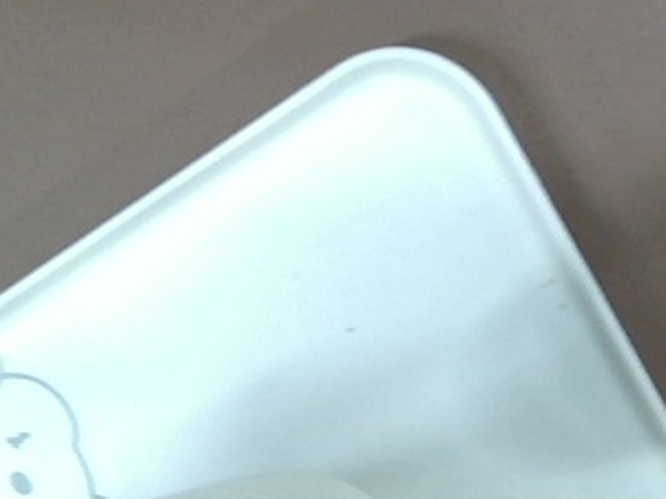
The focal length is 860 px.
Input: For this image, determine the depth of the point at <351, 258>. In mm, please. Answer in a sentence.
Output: The point at <351, 258> appears at a camera distance of 272 mm.
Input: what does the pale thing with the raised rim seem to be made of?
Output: it looks like smooth plastic.
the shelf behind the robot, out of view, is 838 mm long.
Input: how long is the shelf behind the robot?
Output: 838 mm
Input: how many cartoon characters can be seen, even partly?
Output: just one
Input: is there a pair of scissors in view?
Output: no, there aren't any scissors in view.
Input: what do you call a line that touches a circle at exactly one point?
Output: it's called a tangent.
